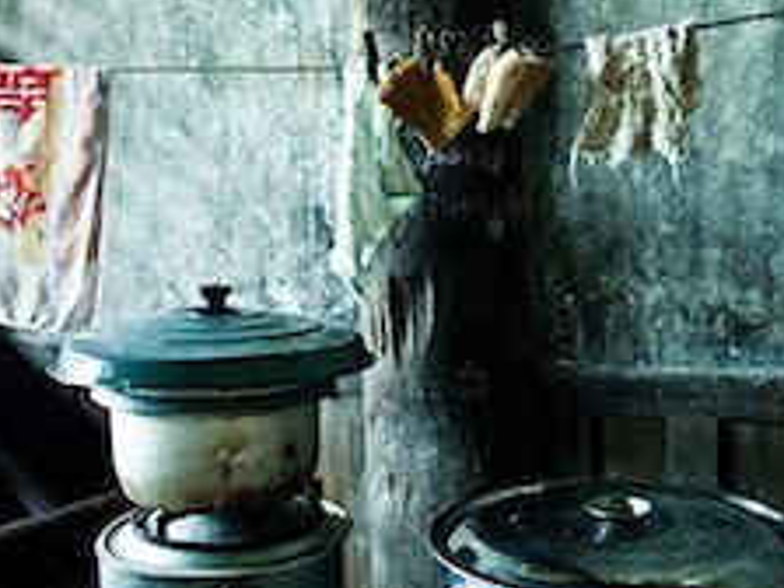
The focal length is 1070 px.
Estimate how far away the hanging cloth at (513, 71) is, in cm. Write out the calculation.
Opposite edges: (536, 50), (477, 131)
Real size ≈ 26.1 cm
Apparent size = √((536 − 477)² + (131 − 50)²) = 100 px
Distance from the camera = focal length × real size ÷ apparent size = 1070 × 26.1 ÷ 100 = 279.3 cm
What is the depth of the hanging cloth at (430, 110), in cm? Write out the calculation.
Opposite edges: (392, 64), (462, 134)
Real size ≈ 26.8 cm
Apparent size = √((462 − 392)² + (134 − 64)²) = 99 px
Distance from the camera = focal length × real size ÷ apparent size = 1070 × 26.8 ÷ 99 = 289.7 cm
